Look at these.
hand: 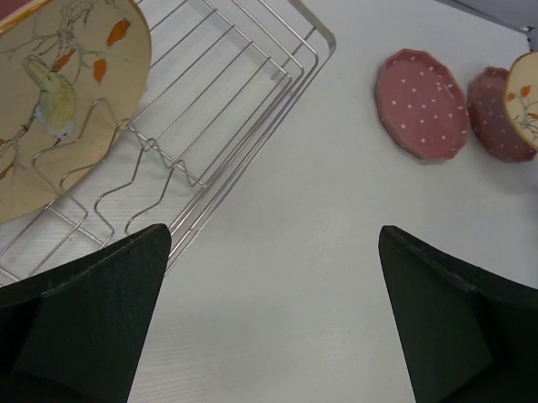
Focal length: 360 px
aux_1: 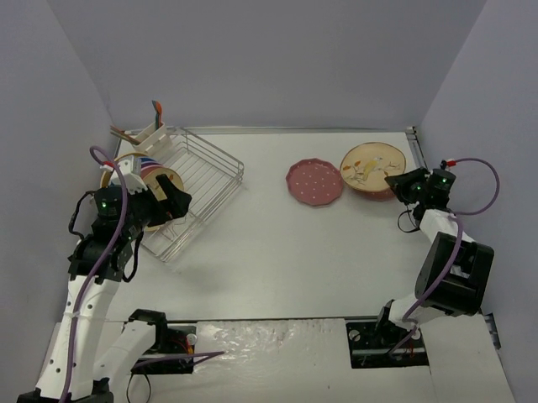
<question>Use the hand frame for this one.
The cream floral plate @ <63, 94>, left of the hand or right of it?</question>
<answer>left</answer>
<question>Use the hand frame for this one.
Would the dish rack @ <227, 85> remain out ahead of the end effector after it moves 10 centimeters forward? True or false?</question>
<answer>True</answer>
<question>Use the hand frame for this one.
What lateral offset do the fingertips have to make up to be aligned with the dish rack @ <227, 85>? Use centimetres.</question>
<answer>7.1 left</answer>
